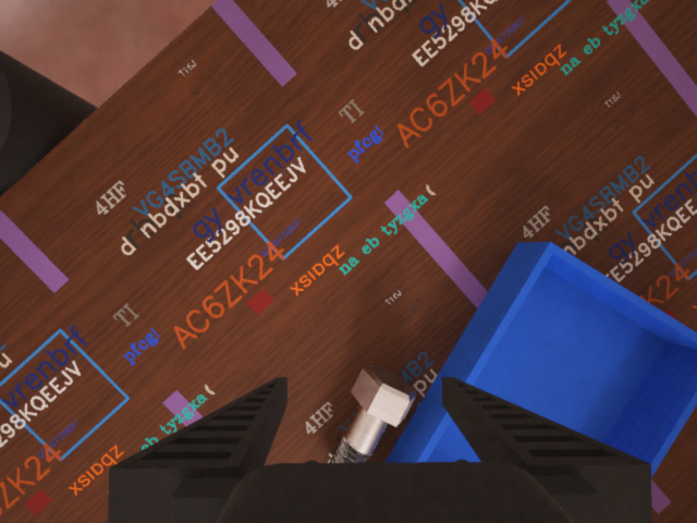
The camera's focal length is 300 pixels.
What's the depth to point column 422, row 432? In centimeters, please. 17.6 cm
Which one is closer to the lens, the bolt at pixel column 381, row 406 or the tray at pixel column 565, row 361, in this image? the bolt
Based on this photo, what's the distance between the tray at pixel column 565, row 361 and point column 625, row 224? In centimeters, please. 9.6 cm
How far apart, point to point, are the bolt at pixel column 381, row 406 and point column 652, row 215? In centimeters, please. 21.2 cm
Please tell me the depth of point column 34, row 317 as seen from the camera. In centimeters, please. 18.4 cm
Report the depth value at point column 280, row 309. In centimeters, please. 18.9 cm
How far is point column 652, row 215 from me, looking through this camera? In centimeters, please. 19.5 cm
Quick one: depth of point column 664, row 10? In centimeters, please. 19.0 cm
